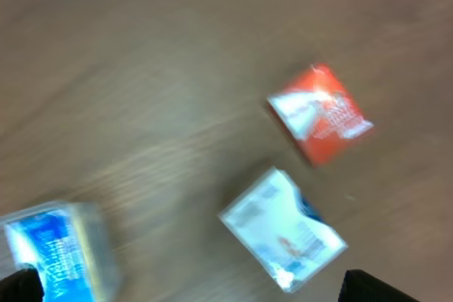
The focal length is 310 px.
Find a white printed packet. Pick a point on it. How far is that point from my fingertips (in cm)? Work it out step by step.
Where the fingertips would meet: pixel (185, 287), depth ≈ 9.5 cm
White printed packet: pixel (271, 220), depth ≈ 33.1 cm
Forward = object depth - fingertip depth = 33.1 - 9.5 = 23.6 cm
Right of the fingertips ≈ 9.0 cm
Down from the fingertips ≈ 1.6 cm
Straight-line distance = √(forward² + right² + down²) = √(23.6² + 9.0² + 1.6²) = 25.3 cm
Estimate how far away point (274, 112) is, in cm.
36.3
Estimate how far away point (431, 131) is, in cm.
35.5
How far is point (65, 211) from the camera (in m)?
0.346
